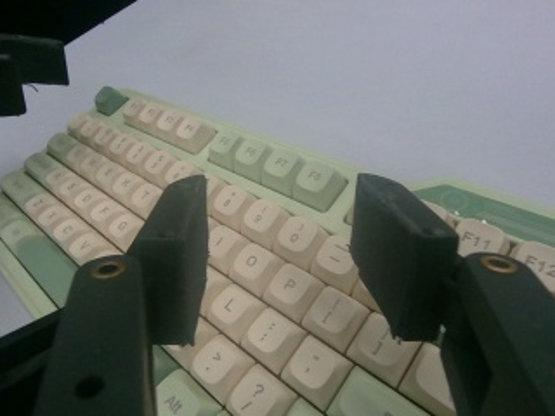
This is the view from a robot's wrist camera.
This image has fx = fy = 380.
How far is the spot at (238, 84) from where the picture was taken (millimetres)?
301 millimetres.
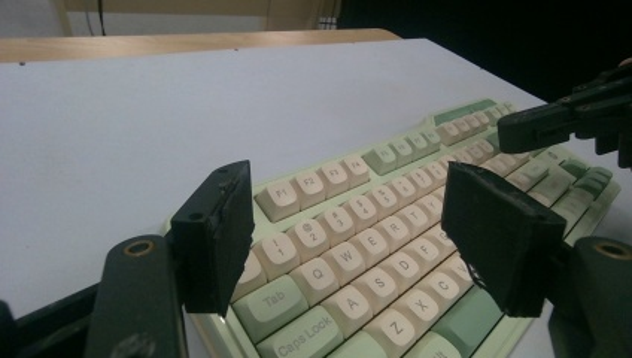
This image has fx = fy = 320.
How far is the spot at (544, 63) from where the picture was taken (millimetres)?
839 millimetres.
